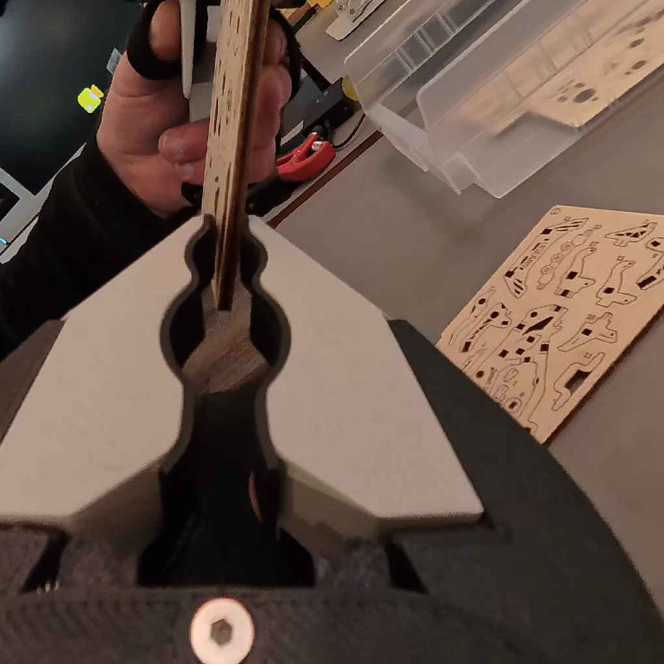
distance camera to the surface at [499, 140]: 367 millimetres
the surface at [568, 341] or the surface at [30, 388] in front: the surface at [30, 388]
the surface at [420, 183] depth: 465 millimetres
the surface at [181, 311] depth: 96 millimetres
measured depth of the surface at [288, 563]: 299 millimetres
